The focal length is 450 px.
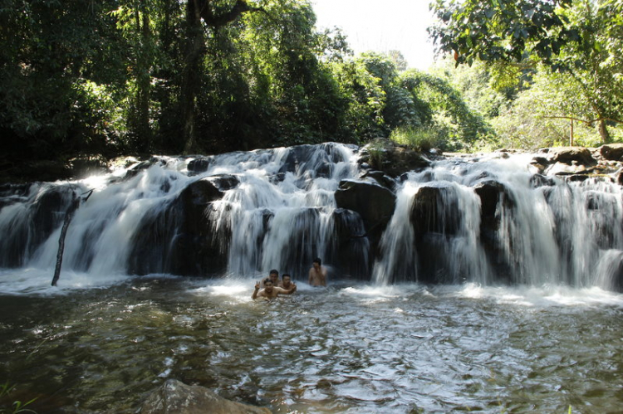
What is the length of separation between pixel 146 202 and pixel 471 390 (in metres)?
8.74

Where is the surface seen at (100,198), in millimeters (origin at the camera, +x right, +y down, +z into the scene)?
(-5345, -210, 11289)

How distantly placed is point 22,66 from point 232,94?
24.3ft

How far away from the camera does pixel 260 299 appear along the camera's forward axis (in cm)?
700

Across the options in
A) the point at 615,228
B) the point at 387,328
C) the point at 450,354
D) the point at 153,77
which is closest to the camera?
the point at 450,354

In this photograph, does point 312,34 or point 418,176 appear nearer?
point 418,176

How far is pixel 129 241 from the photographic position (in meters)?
9.82

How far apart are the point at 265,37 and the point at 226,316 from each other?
15683 millimetres

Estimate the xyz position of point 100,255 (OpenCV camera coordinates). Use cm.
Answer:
(-459, 105, 970)

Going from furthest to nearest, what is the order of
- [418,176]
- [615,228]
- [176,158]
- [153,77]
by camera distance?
1. [153,77]
2. [176,158]
3. [418,176]
4. [615,228]

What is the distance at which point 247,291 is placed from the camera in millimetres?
7695

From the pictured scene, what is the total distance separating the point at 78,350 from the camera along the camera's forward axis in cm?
458

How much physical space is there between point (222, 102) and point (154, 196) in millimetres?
7229

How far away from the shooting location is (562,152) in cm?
1090

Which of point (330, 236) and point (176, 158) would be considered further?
point (176, 158)

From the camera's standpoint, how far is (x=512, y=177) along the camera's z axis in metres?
9.99

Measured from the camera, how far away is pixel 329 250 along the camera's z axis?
919cm

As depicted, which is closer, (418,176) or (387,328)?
(387,328)

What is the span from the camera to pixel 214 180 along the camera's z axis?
10.3m

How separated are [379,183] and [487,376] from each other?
6646 mm

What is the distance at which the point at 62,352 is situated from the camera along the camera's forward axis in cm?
454

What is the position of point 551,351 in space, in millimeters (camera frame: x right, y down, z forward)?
(2453, 1479, 4570)

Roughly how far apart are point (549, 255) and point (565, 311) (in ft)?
8.47
